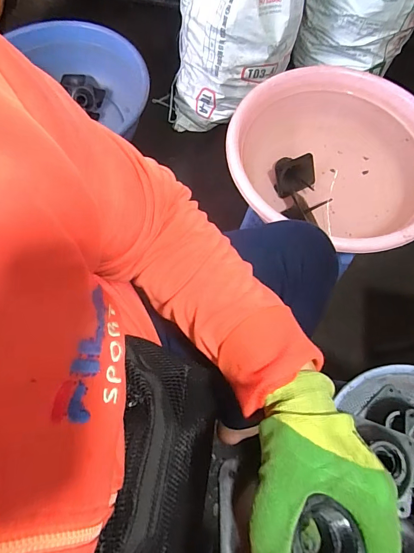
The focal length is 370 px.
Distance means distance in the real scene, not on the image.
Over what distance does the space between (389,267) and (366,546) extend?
40.18 inches

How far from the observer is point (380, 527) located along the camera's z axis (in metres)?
0.214

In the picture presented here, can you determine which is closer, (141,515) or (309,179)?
(141,515)

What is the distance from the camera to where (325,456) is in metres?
0.226

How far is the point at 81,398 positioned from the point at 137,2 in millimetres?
1870

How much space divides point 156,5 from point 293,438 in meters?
1.855

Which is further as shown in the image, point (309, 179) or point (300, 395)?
point (309, 179)

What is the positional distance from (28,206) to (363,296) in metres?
1.124

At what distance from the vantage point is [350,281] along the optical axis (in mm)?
1149

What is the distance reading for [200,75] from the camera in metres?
1.164

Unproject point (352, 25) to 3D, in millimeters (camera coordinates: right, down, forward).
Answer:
(472, -811, 1113)

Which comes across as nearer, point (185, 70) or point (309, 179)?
point (309, 179)

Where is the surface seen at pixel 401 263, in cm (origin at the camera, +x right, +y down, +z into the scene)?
(58.1, -4.2, 109.0)

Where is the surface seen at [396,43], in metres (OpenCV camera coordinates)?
(0.660, -0.810, 1.201)

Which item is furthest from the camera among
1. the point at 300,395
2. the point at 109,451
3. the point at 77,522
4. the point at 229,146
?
the point at 229,146

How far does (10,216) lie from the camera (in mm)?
157

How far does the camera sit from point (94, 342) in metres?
0.215

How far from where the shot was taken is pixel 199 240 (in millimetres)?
308

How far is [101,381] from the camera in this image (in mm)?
224

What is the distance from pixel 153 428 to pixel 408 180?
731 millimetres

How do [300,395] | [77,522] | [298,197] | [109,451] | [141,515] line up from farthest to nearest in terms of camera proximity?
[298,197] → [141,515] → [300,395] → [109,451] → [77,522]

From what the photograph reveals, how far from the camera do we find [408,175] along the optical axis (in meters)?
0.759

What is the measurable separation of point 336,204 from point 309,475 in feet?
2.162
